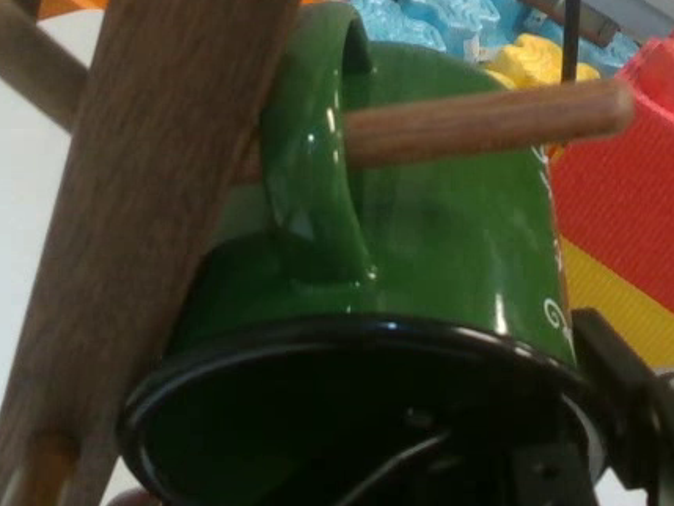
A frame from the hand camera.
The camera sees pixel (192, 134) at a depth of 5.4 in.
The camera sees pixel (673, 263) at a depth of 32.2 in.
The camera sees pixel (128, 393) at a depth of 6.9 in.
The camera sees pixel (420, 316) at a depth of 5.4 in.
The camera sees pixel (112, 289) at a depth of 6.2 in.
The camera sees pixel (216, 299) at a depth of 6.0 in.
